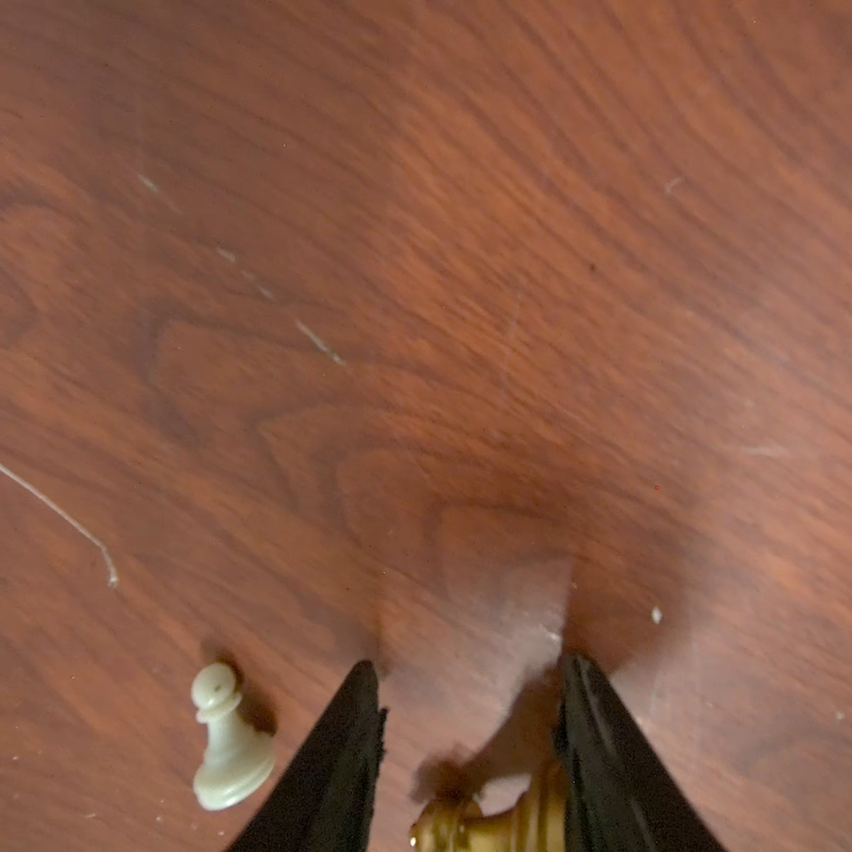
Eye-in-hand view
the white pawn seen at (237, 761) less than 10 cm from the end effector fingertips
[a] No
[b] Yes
b
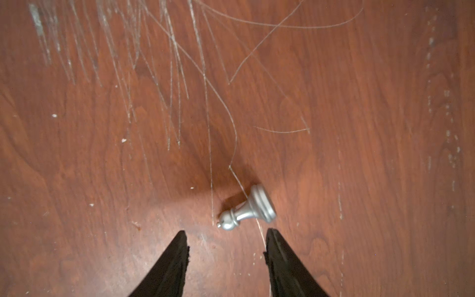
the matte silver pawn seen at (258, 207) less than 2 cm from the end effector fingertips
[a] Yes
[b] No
b
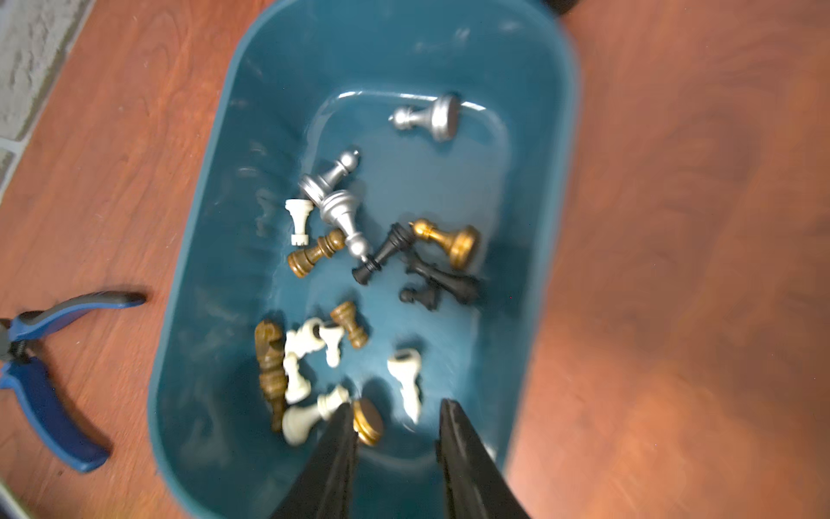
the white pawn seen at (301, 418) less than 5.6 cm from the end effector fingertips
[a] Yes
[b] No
b
